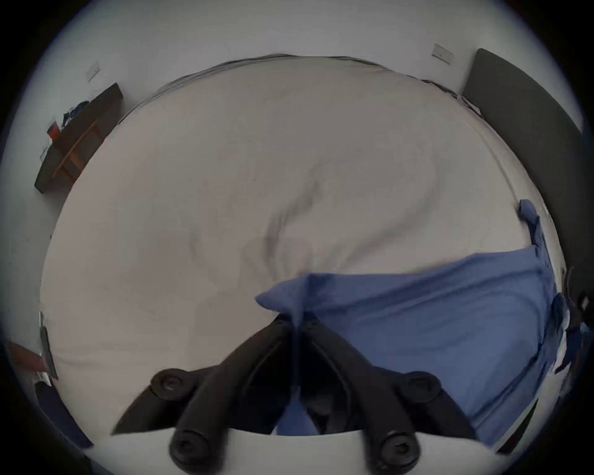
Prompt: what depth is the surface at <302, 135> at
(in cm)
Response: 20.1 cm

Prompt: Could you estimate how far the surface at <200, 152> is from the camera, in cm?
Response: 19.6 cm

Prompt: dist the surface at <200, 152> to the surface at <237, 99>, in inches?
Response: 7.5 in

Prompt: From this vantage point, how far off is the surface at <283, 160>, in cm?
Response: 17.9 cm

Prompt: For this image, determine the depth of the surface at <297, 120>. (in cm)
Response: 22.1 cm

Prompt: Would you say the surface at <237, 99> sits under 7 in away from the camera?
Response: no

